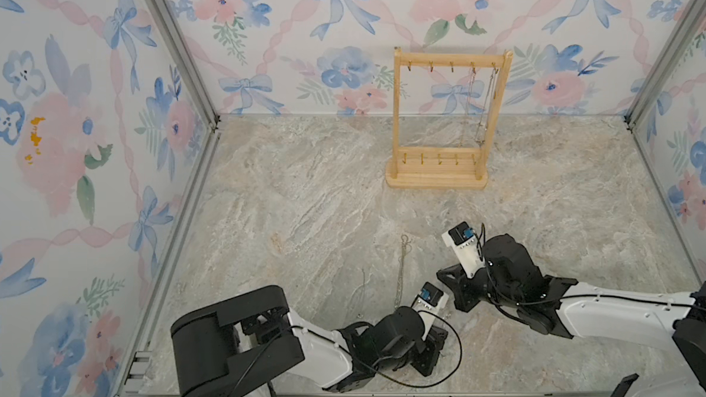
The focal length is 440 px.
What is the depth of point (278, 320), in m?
0.515
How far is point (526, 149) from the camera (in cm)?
116.8
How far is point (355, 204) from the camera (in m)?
1.056
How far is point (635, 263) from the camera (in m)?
0.962
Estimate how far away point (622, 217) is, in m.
1.034
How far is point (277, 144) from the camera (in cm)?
117.6
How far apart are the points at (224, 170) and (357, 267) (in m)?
0.440
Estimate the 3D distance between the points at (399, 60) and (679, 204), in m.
0.785
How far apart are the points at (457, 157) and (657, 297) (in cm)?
56.7
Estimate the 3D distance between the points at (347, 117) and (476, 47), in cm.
40.1
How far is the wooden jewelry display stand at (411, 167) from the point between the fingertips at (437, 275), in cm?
32.3
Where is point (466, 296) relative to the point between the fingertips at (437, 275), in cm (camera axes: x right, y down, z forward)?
4.2, 1.3, -9.8
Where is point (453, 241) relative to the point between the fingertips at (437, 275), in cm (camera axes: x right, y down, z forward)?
2.1, -8.3, -8.3
